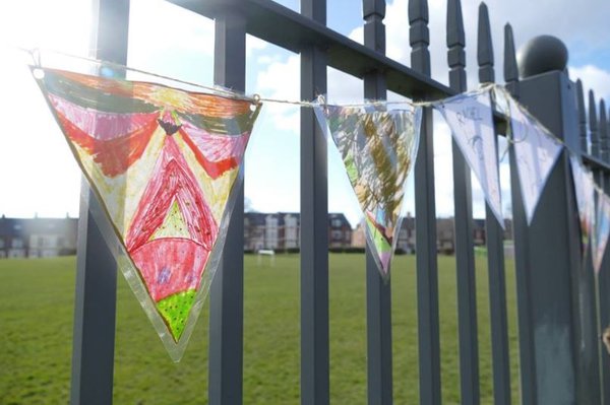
(1) Depth of the metal sphere finial at (542, 56) from the viewer in cm? Reply in plain English.
Solution: I'd estimate 118.7 cm.
(2) What distance is the pointed railing finial at (582, 118) from the camera at in cm? Reply in plain English.
Solution: I'd say 136.2 cm.
(3) Which object, the spot at (568, 205) or the spot at (163, 321), has more distance to the camera? Reply in plain English.
Solution: The spot at (568, 205) is further away.
